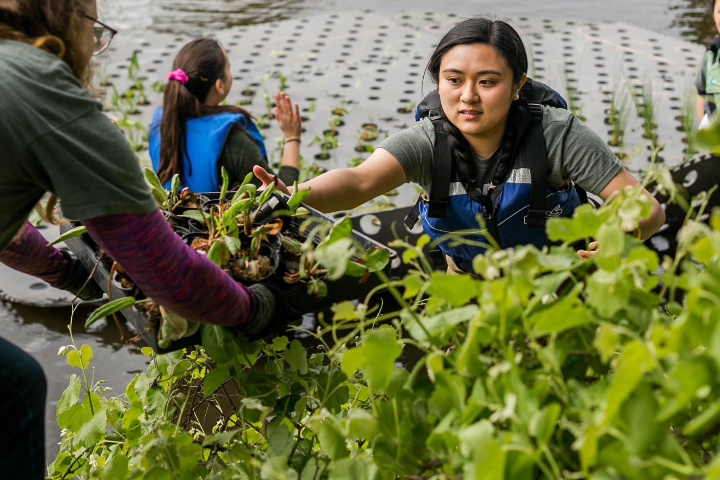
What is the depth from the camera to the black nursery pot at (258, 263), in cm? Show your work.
Edges: (229, 273), (278, 241)
True size parallel to the image plane ≈ 9.7 cm
Size in the image = √((278 − 229)² + (273 − 241)²) = 59 px
Focal length ≈ 790 px
Distance = focal length × true size / size in the image = 790 × 9.7 / 59 = 129.9 cm
